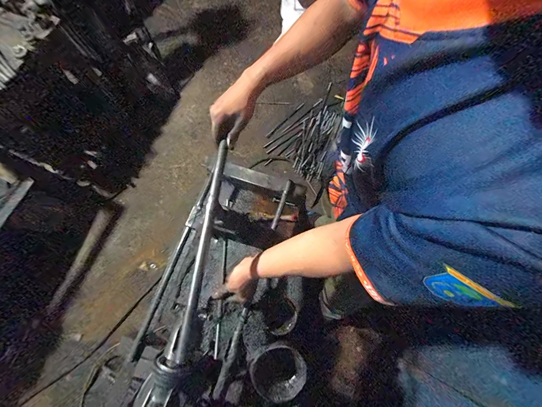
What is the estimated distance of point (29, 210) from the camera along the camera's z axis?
3.813ft

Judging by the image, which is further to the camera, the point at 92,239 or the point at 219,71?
the point at 219,71

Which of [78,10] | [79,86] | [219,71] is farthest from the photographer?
[219,71]

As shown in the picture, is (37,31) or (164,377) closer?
(164,377)

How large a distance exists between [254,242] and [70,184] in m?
1.18

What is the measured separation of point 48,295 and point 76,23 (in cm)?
123.8

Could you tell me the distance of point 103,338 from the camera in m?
1.19

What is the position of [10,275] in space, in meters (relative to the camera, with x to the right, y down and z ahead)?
(-1.161, 0.321, 1.108)

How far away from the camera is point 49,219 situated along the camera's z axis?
122.2 cm

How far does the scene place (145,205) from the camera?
1.37m

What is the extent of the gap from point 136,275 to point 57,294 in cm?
35.3

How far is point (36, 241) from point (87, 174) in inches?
15.54

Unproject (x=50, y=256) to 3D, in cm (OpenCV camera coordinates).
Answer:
(-108.8, 26.3, 122.4)

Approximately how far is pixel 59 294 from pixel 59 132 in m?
0.78

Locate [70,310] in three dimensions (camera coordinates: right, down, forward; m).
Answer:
(-0.954, 0.508, 1.183)

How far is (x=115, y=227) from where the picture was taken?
135.9cm

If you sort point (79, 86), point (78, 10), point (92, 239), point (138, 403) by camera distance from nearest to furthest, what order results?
point (138, 403) → point (78, 10) → point (79, 86) → point (92, 239)

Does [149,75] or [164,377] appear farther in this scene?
[149,75]

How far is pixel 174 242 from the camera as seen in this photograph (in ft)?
4.52

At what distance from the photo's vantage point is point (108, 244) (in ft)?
4.36

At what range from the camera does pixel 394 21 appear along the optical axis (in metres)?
0.19

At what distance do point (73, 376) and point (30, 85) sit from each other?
1.29 meters

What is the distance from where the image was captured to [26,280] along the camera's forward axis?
115.3 cm
